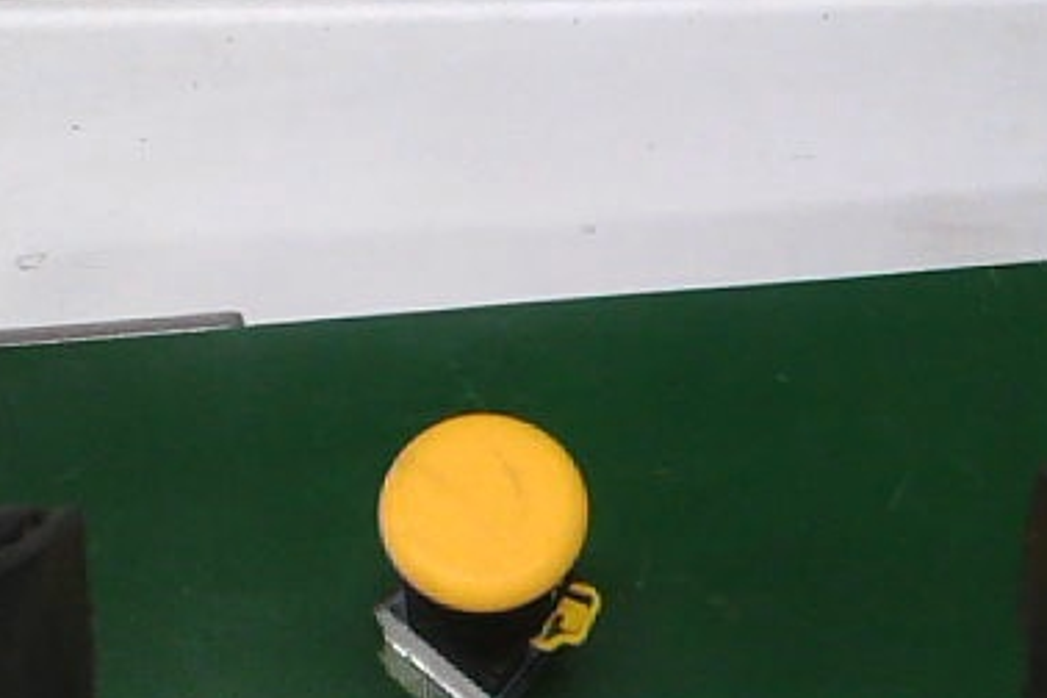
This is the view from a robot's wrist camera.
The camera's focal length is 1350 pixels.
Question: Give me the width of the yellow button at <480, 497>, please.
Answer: Somewhere near 1.6 in.

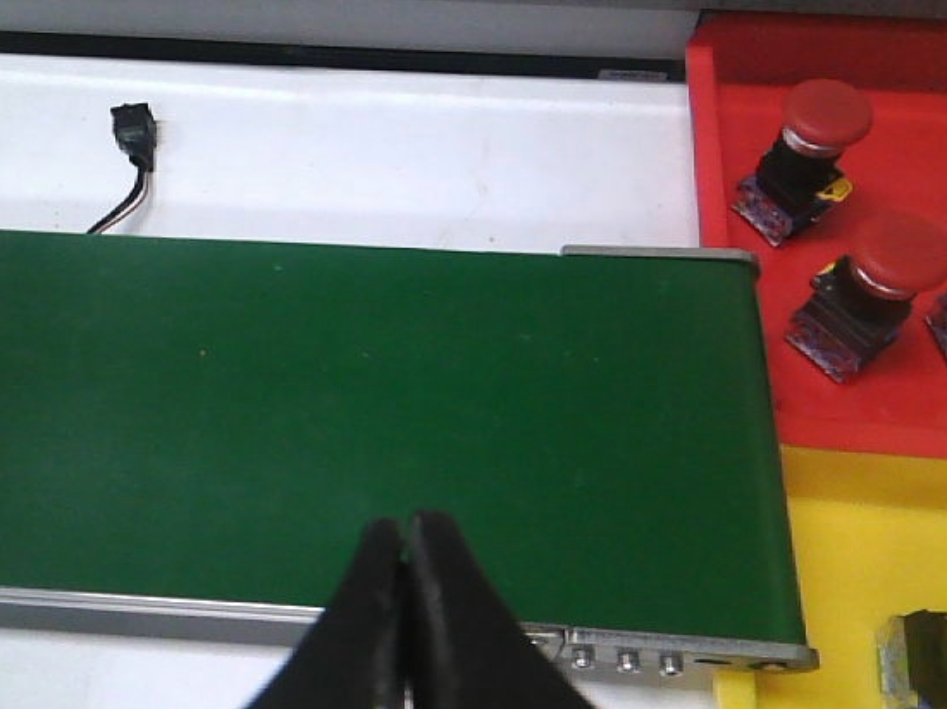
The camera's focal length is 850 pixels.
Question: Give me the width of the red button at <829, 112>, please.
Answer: Somewhere near 1.4 in.

